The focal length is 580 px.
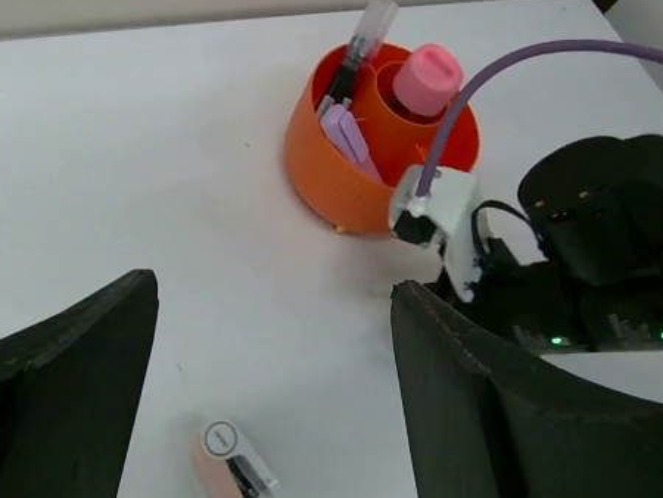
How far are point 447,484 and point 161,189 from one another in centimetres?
40.1

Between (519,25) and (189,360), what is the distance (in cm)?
60.5

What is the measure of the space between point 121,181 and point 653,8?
80.1 cm

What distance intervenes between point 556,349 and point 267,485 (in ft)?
0.643

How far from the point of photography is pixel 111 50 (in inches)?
19.56

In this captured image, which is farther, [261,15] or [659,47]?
[659,47]

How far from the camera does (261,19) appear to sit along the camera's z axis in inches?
22.92

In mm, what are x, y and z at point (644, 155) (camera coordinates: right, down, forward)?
(149, -45, 282)

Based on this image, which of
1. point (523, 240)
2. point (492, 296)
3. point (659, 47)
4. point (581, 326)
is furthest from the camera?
point (659, 47)

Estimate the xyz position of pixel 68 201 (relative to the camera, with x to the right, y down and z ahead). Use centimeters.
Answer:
(-20.0, -3.6, 42.5)

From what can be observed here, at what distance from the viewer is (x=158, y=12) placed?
0.522 m

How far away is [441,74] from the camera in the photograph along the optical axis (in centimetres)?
40.6

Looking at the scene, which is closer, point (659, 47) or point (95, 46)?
point (95, 46)

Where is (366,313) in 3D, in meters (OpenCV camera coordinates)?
(0.027, 0.052, 0.479)

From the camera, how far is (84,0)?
1.548ft

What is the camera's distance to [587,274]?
0.304 meters

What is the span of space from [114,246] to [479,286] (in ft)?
0.858

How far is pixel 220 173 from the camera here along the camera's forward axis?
0.485 m

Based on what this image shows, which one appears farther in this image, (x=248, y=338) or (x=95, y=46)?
(x=95, y=46)

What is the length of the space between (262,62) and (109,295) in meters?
0.476

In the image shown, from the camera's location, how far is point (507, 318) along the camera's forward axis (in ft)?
1.168

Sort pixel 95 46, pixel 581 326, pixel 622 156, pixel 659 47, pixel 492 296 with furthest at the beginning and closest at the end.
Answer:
pixel 659 47
pixel 95 46
pixel 492 296
pixel 581 326
pixel 622 156

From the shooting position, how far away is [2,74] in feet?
1.471
